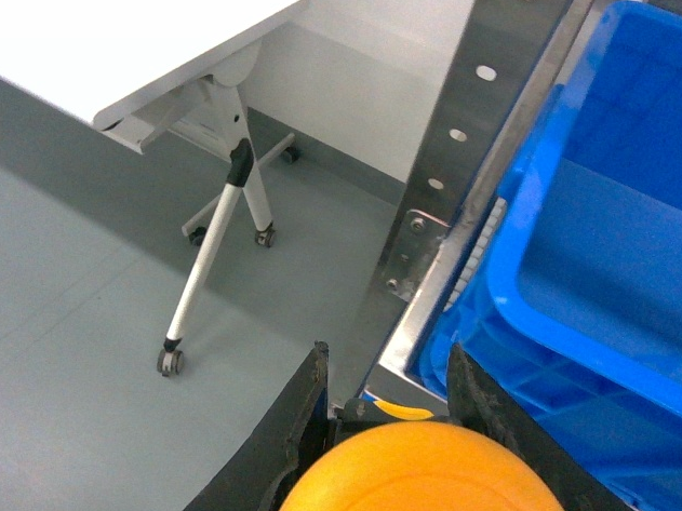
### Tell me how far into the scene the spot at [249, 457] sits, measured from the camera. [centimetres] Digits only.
6.5

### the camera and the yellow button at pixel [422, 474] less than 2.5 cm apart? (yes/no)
no

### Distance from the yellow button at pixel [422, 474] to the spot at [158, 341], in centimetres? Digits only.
118.7

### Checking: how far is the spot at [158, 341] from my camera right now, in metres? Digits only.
1.123

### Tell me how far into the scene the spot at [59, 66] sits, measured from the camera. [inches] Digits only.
22.5

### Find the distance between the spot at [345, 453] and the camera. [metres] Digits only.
0.065

